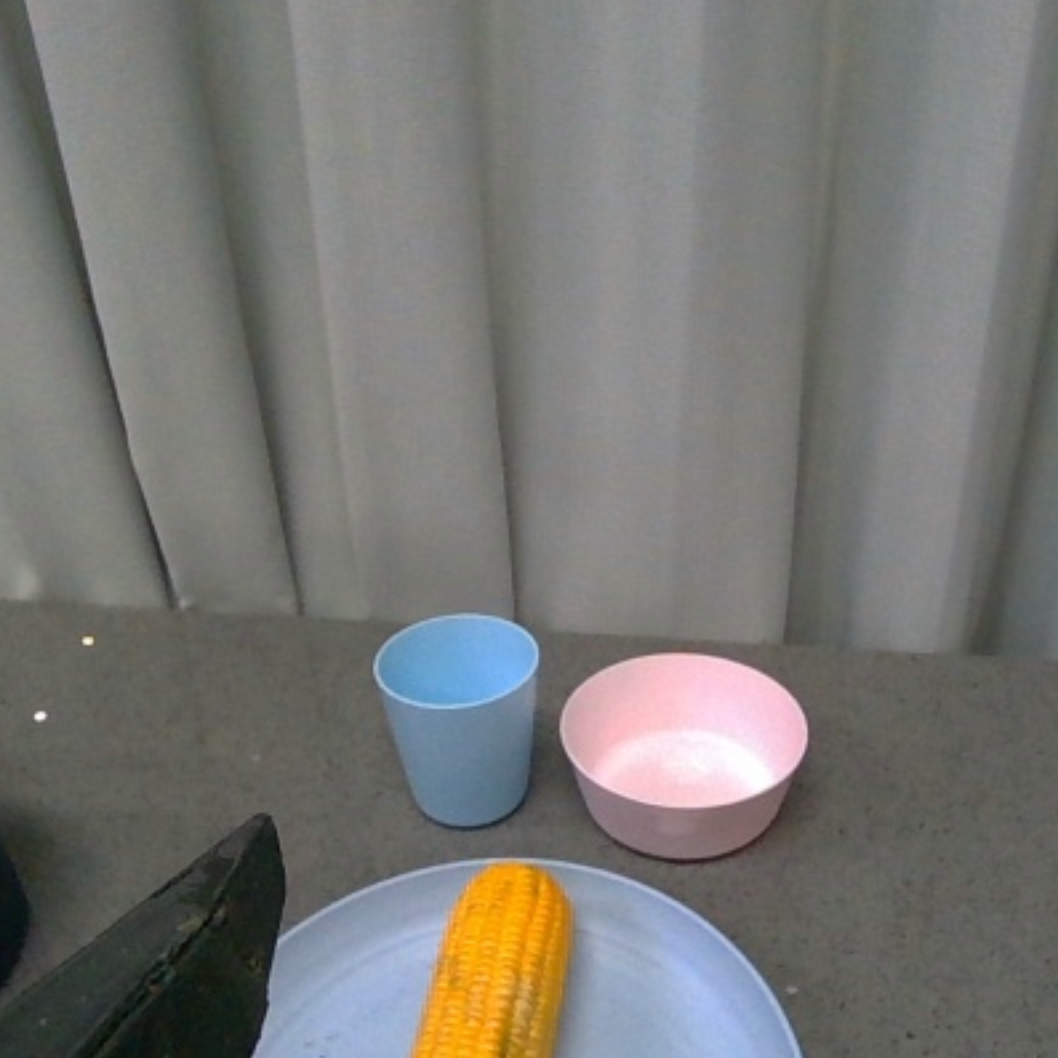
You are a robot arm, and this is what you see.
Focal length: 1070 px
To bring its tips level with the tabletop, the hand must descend 289 mm.
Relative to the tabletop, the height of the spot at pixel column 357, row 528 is 69 mm.
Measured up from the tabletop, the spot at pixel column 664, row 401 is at 155 mm.
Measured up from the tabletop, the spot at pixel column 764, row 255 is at 232 mm.
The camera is 360 mm above the tabletop.
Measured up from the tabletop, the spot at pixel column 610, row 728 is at 21 mm.
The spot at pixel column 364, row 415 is 145 mm above the tabletop.
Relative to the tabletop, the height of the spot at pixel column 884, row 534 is 70 mm.
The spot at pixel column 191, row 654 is 0 mm above the tabletop.
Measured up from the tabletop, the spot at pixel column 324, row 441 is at 118 mm.
